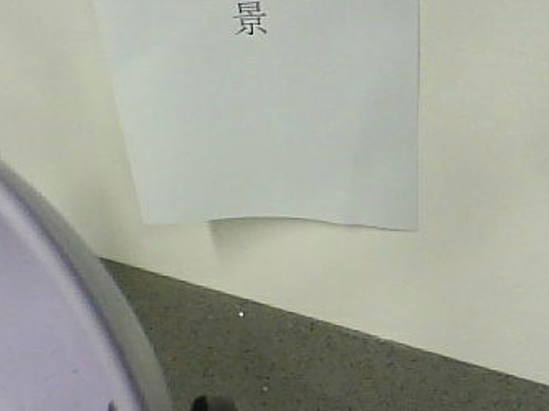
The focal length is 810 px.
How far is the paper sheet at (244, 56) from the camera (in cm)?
53.0
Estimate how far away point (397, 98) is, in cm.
50.9
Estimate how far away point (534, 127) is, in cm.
47.5
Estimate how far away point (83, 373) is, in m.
0.14
